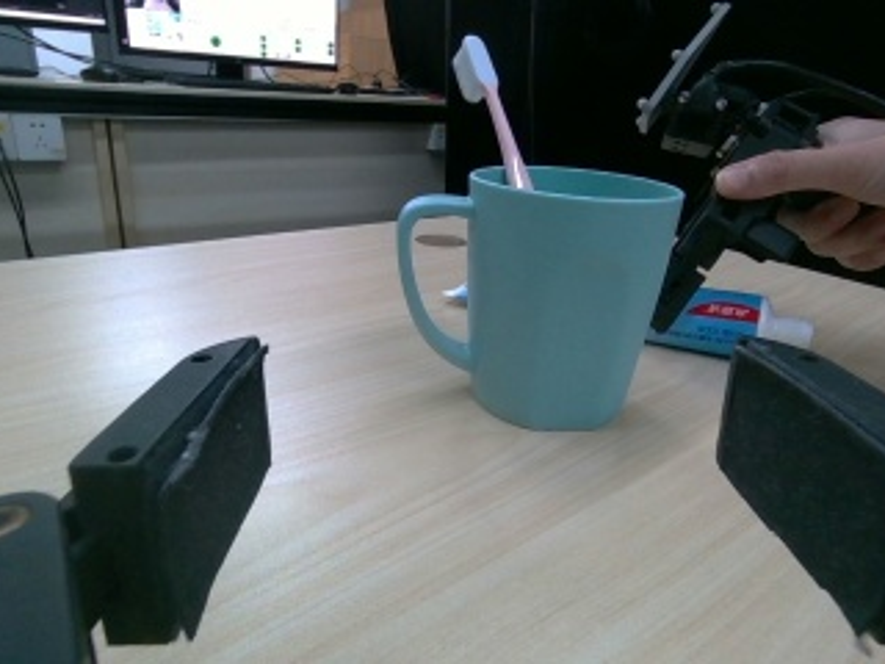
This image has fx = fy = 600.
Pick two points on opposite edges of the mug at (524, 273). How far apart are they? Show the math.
True size ≈ 12.1 cm
Edge pixels: (492, 414), (550, 166)
Size in the image = sqrt((550 - 492)^2 + (414 - 166)^2) = 255 px
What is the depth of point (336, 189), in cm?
168.1
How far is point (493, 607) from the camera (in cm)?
16.9
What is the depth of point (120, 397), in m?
0.261
